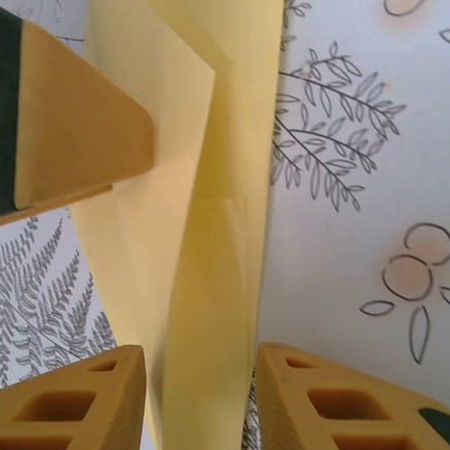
Q1. sideways and vertical correction to aim the gripper at the creased yellow paper sheet at (223, 10) in cm?
A1. right: 0.6 centimetres, then up: 7.3 centimetres

Q2. How far should the end effector advance along its axis to be level with the creased yellow paper sheet at (223, 10) in cm?
A2. ~5.8 centimetres

